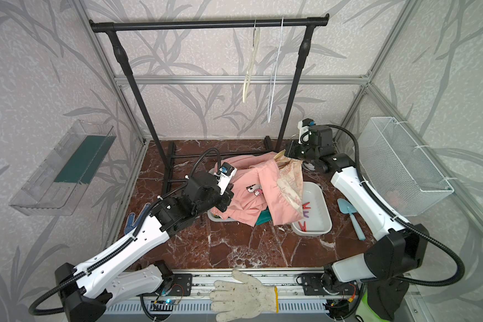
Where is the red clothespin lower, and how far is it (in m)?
(302, 227), 0.882 m
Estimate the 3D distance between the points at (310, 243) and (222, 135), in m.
0.738
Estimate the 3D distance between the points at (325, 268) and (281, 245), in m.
0.192
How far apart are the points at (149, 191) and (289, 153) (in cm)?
70.1
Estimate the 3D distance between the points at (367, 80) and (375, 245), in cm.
81.8
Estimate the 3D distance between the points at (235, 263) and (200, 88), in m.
0.810
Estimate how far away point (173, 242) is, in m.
0.855
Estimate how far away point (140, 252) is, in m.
0.447
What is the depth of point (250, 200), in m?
0.778
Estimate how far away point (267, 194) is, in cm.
71.6
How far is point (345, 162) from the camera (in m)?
0.558
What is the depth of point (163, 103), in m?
1.085
